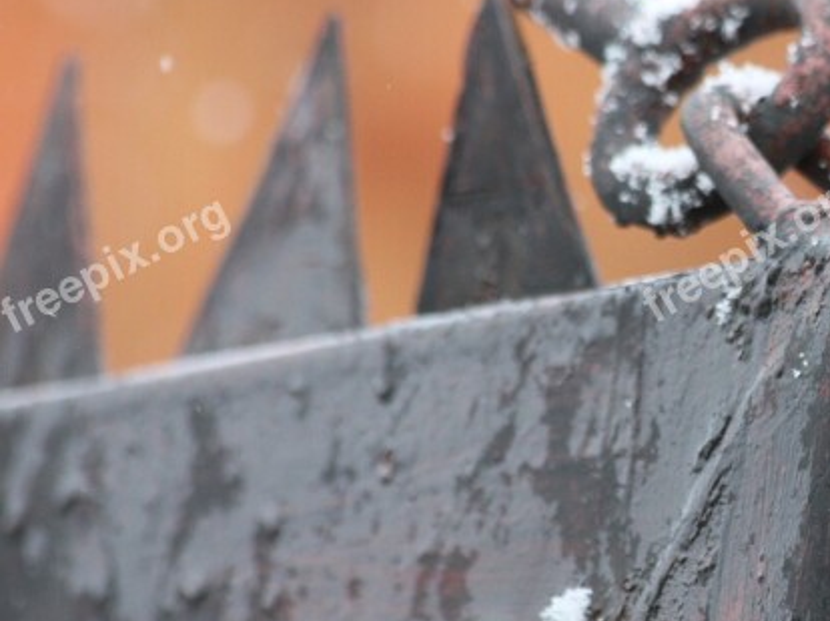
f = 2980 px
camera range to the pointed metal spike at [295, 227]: 56.1 centimeters
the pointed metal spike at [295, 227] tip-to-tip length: 6.2 centimeters
